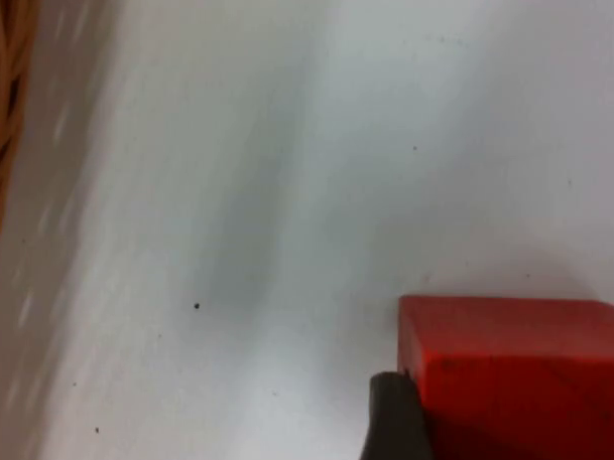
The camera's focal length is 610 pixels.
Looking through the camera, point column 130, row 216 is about 15.4 centimetres away.
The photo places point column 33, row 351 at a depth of 15.9 centimetres.
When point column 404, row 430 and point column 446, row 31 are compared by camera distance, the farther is point column 446, row 31.
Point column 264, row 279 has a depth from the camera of 15.3 centimetres.
